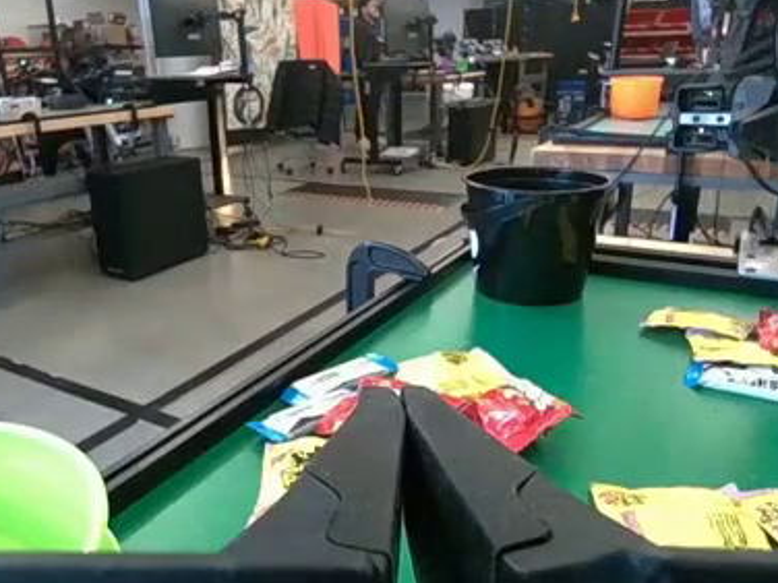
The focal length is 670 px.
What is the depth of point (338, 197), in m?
5.337
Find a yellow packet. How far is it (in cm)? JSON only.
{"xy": [681, 515], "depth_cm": 34.3}
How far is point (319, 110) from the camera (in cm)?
489.1
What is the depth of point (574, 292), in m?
0.662
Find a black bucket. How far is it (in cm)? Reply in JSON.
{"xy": [534, 207], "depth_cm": 61.0}
